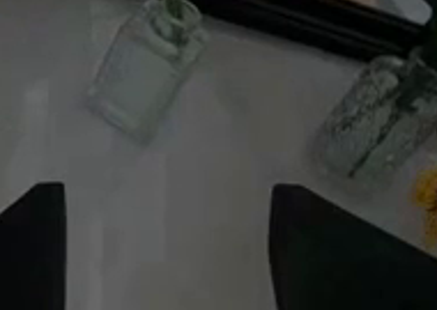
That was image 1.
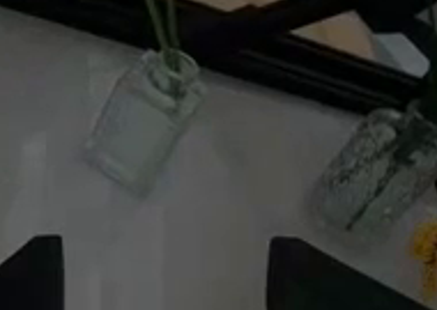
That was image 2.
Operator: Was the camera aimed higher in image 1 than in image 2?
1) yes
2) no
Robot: 2
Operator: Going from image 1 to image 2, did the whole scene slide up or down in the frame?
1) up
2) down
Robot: 2
